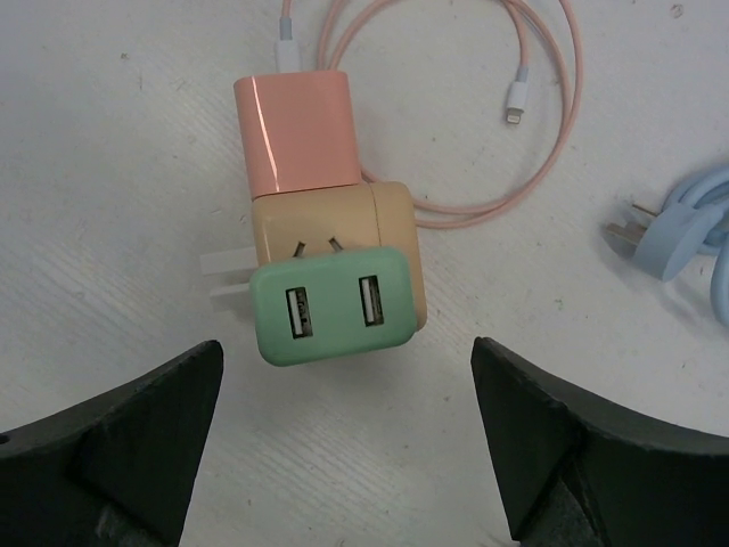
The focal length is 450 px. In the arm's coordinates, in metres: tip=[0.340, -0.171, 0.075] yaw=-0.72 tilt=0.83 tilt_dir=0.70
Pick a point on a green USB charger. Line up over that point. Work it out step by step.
Green USB charger: pixel (345, 302)
Going straight down, the gripper lands at: (347, 350)
Offset right in the picture ≈ -0.002 m
Offset up in the picture ≈ 0.016 m
Picture right, in the arm's axes = (cos(yaw), sin(yaw)) = (cos(-0.72), sin(-0.72)) = (0.752, -0.659)
Picture up, in the arm's axes = (-sin(yaw), cos(yaw)) = (0.659, 0.752)
Move = offset right · picture right + offset up · picture up = -0.002 · (0.752, -0.659) + 0.016 · (0.659, 0.752) = (0.009, 0.013) m
Target = tip + move = (0.340, -0.171) + (0.009, 0.013) = (0.349, -0.158) m
Length of the move = √(0.009² + 0.013²) = 0.016 m
Already lined up (within 0.02 m)? 0.016 < 0.02, so yes
